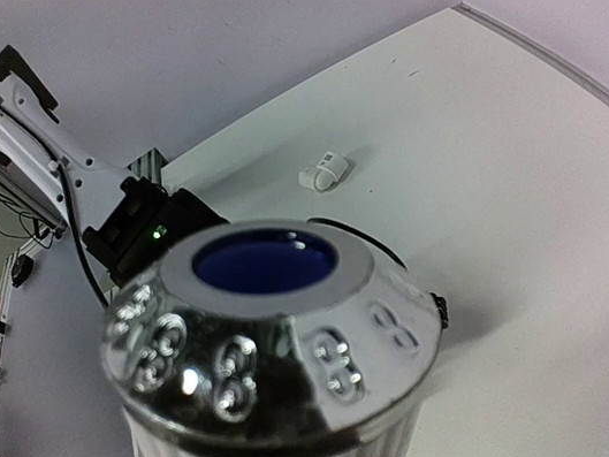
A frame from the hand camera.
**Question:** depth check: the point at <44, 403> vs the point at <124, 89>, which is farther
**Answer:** the point at <124, 89>

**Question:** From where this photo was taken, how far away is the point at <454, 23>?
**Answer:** 26.6in

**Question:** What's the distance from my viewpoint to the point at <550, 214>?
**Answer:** 15.9in

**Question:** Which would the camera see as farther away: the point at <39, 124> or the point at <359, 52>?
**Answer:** the point at <359, 52>

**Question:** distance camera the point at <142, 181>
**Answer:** 10.3in

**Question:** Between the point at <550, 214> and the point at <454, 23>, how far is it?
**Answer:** 18.7in

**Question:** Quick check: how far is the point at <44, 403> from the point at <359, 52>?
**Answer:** 35.3in

